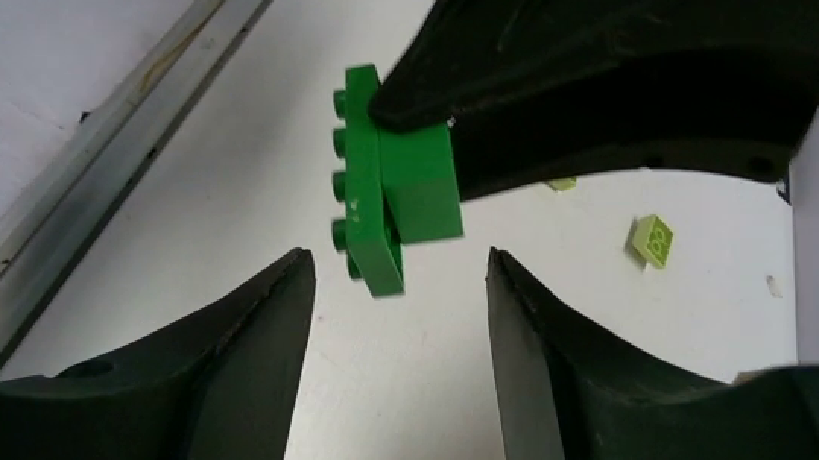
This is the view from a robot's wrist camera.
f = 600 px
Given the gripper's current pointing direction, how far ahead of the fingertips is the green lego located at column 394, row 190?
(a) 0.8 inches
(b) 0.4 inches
a
